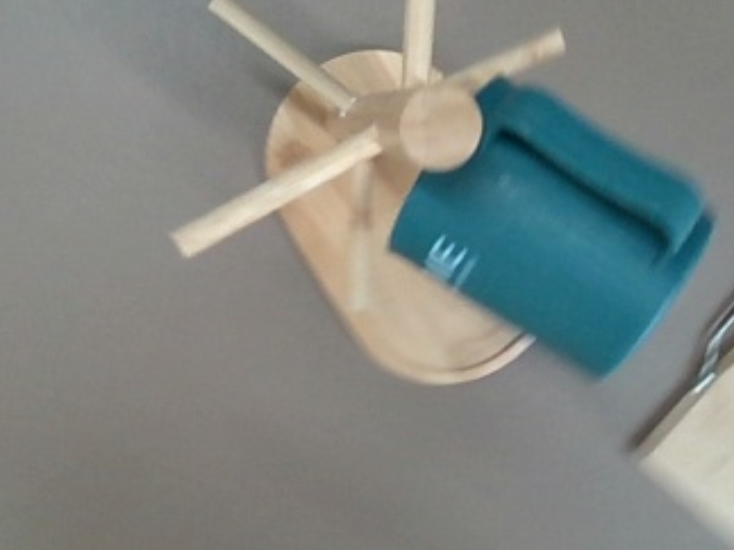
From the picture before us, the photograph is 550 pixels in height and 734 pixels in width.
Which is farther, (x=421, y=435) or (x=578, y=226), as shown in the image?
(x=421, y=435)

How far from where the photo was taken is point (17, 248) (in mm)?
527

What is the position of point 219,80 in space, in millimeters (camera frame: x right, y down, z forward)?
(-88, -114, 526)

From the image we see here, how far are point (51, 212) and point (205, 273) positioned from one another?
0.323 ft

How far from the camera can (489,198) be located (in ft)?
1.015

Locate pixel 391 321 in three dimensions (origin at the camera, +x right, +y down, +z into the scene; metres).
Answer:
(0.015, 0.030, 0.555)

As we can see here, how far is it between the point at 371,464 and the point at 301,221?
0.169m

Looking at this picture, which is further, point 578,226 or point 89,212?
point 89,212

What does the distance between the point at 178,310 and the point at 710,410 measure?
14.02 inches

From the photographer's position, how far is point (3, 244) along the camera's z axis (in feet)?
1.727

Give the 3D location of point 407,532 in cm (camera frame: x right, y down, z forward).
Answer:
(2.8, 17.6, 59.2)

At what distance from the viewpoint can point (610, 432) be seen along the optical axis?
59.7cm

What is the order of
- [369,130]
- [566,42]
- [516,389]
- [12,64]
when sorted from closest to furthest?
[369,130]
[12,64]
[566,42]
[516,389]

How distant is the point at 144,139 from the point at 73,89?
4.9 cm

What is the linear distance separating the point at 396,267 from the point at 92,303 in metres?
0.189

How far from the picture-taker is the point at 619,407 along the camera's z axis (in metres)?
0.595

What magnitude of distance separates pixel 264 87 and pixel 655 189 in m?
0.297

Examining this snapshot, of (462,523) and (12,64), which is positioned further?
(462,523)

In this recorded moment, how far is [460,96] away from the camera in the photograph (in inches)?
9.90

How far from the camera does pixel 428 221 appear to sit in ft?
1.051

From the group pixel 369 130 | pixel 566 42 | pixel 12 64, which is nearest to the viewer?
pixel 369 130

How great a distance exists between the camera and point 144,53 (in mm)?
518

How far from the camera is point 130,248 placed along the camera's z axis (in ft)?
1.760
